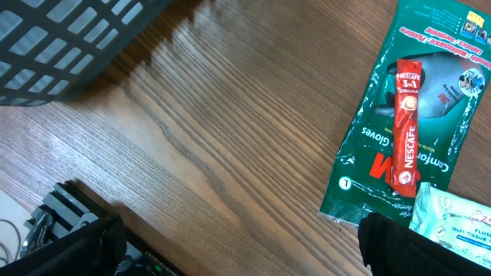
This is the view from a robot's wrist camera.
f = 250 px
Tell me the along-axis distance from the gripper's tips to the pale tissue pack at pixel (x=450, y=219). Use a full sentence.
Counting only the direction the gripper points, the pale tissue pack at pixel (x=450, y=219) is ahead of the jaw tips by 13.0 centimeters.
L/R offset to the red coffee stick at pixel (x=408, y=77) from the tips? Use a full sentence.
The side offset from the fingertips to the red coffee stick at pixel (x=408, y=77) works out to 18.5 centimeters right.
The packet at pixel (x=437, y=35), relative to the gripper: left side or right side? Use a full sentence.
Measured against the claw, the packet at pixel (x=437, y=35) lies right.
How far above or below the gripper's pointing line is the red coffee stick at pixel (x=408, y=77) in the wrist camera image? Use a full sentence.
Seen from the wrist camera, the red coffee stick at pixel (x=408, y=77) sits off the gripper axis vertically, at 1.0 centimeters up.
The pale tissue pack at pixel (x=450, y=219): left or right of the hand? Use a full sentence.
Relative to the end effector, the pale tissue pack at pixel (x=450, y=219) falls on the right.
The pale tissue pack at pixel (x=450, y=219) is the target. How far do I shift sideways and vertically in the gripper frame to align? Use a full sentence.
To center the pale tissue pack at pixel (x=450, y=219) on the tool axis, the gripper moves 22.1 centimeters right and 12.3 centimeters down.
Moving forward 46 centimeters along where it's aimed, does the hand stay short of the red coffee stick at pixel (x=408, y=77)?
nope
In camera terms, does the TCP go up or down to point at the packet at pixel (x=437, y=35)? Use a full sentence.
To point right at the packet at pixel (x=437, y=35), the image-frame shift for the gripper is up.
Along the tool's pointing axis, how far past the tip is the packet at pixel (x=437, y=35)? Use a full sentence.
For the fingertips to be even with the packet at pixel (x=437, y=35), the arm must advance 24.0 centimeters.
